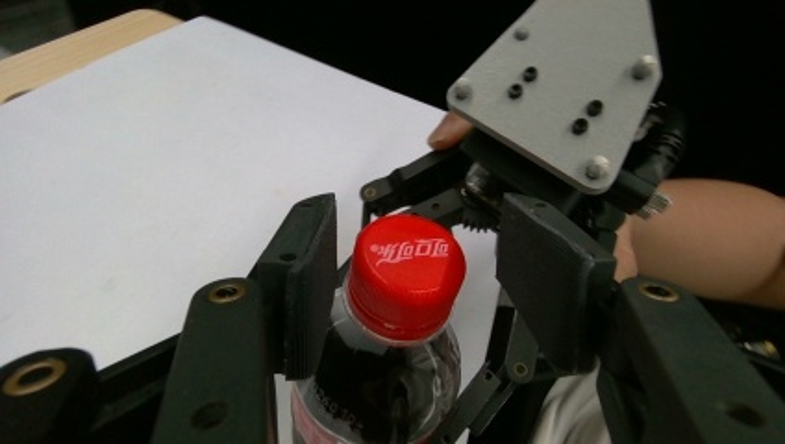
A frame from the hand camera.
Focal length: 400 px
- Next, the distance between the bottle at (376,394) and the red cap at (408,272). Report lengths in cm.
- About 4.2 centimetres
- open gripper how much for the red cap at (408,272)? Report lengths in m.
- About 0.027 metres
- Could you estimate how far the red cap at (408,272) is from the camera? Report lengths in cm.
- About 9.6 centimetres
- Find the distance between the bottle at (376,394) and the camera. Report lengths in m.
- About 0.114 metres
